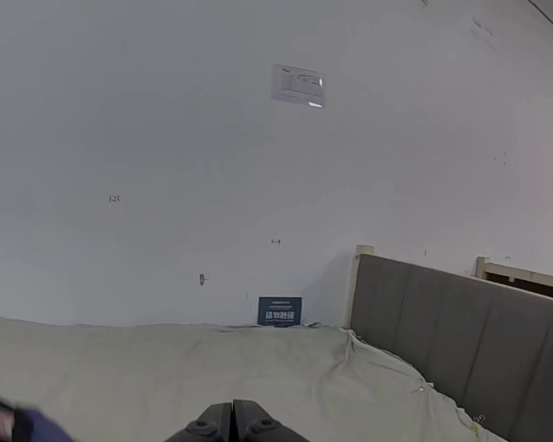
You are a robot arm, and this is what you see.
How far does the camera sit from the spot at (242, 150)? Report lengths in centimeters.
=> approx. 117.1 cm
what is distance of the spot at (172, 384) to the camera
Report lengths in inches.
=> approx. 24.9 in
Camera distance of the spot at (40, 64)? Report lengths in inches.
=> approx. 37.2 in
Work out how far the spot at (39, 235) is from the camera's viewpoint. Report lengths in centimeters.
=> approx. 95.6 cm
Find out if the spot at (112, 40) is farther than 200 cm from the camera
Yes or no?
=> no
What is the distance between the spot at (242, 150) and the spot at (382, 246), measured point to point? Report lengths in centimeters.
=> approx. 71.0 cm
